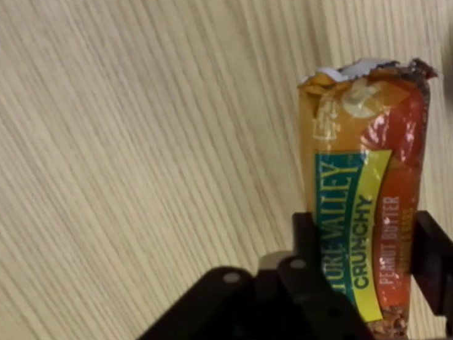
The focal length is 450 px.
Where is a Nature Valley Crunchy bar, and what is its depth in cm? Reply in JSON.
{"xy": [364, 100], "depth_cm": 12.8}
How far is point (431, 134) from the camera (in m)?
0.219
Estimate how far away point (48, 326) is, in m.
0.262
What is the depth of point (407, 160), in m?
0.136
